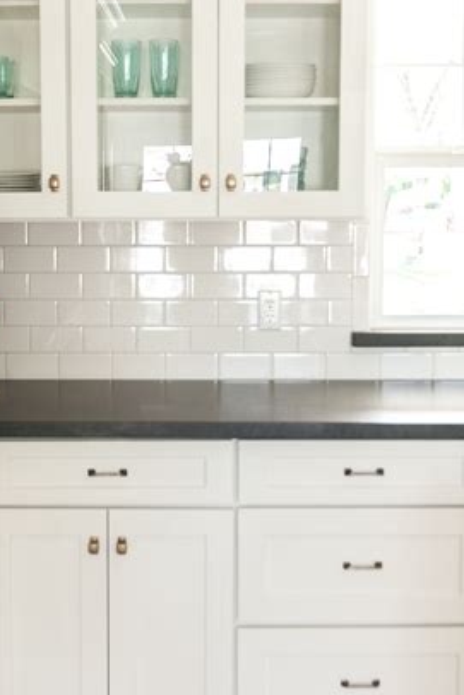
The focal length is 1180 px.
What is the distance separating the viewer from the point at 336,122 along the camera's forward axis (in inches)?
126

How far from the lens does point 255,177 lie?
3.21 m

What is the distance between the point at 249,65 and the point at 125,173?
44 centimetres

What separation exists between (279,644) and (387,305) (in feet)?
3.86

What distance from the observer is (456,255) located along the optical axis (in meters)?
3.71

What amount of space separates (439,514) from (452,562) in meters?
0.13

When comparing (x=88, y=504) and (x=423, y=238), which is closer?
(x=88, y=504)

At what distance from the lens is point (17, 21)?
3.16 meters

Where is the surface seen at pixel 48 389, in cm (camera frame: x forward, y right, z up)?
(339, -53, -12)

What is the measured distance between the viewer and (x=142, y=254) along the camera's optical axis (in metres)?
3.53

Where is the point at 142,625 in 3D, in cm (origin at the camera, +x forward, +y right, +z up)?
(299, -22, -70)

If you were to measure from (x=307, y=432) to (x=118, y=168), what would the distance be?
35.3 inches

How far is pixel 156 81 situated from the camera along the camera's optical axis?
319 centimetres

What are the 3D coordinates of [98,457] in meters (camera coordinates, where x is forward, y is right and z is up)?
(2.95, -0.33, -0.28)

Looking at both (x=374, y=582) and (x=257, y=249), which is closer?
(x=374, y=582)

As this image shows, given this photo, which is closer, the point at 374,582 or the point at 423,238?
the point at 374,582

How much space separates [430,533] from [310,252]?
97 centimetres

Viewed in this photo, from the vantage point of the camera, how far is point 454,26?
3.63 metres

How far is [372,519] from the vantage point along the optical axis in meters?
3.00

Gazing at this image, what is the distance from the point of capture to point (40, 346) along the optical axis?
3.54 m

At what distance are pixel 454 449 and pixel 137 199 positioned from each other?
1.06m
